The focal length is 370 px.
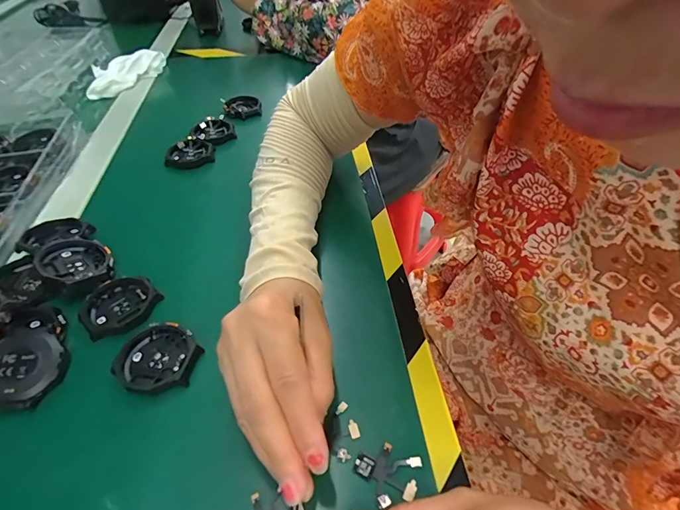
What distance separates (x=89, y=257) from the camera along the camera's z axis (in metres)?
0.310

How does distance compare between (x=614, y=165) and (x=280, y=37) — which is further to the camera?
(x=280, y=37)

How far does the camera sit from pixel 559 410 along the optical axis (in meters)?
0.323

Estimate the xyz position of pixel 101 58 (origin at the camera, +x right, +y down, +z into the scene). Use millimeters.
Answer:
(-399, -328, 622)

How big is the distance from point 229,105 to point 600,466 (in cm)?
57.5

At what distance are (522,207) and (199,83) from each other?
0.600m

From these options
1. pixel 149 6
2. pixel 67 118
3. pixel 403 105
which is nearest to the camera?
pixel 403 105

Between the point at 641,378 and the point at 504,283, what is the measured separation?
8.9 cm

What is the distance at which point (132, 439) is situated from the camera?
22.9 centimetres

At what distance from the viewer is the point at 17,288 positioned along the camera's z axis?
0.298m

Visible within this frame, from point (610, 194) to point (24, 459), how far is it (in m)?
0.347

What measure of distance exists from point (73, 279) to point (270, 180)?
170 millimetres

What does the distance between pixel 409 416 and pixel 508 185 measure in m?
0.160

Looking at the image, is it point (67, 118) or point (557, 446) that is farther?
point (67, 118)

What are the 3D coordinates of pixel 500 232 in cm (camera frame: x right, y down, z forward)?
(10.9, -1.5, 25.2)

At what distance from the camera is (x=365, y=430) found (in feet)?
0.742

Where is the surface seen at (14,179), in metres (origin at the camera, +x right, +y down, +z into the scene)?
(-0.331, -0.077, 0.379)

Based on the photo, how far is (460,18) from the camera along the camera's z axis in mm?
207

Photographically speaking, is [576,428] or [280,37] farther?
[280,37]

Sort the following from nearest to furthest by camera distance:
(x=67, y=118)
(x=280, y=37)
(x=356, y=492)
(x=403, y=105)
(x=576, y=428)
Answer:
(x=356, y=492) → (x=403, y=105) → (x=576, y=428) → (x=67, y=118) → (x=280, y=37)

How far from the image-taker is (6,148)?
0.407 meters

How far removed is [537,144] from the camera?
0.216 metres

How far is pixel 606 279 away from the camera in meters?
0.213
